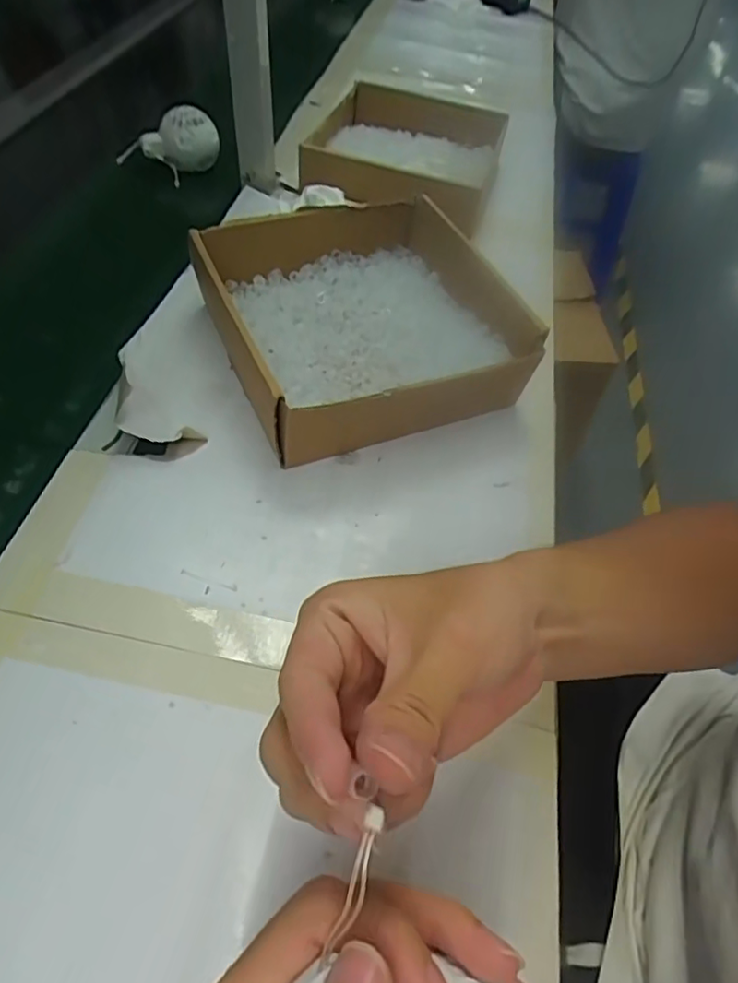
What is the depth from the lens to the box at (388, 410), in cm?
47.4
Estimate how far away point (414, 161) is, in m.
0.664
